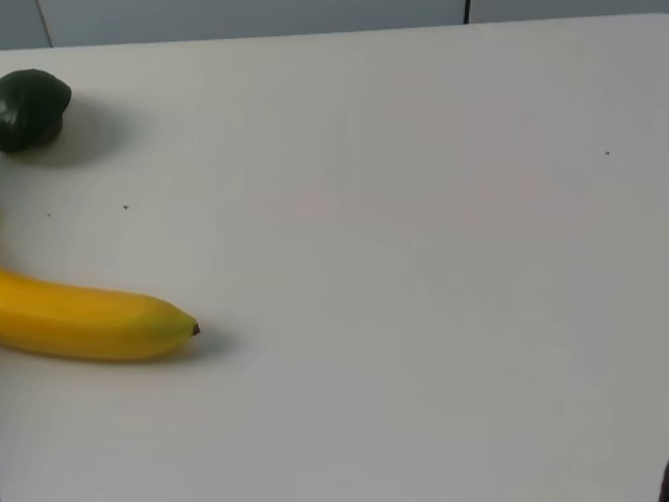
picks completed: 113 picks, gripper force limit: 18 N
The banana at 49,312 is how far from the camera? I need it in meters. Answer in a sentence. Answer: The banana at 49,312 has a depth from the camera of 0.427 m.
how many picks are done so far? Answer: 113 picks
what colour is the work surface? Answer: It's a pale greyish white.
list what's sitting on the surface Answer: a banana and a dark rounded object
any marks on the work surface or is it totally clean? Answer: It has a few tiny dark specks scattered on it.
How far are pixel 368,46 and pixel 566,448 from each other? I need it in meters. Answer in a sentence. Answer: Taking depth into account, pixel 368,46 and pixel 566,448 are 0.340 m apart.
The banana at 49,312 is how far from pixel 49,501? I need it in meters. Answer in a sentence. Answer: The 3D distance between pixel 49,501 and the banana at 49,312 comes to 0.094 m.
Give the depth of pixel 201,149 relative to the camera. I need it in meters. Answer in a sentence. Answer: Looking through the camera, pixel 201,149 is about 0.554 m away.
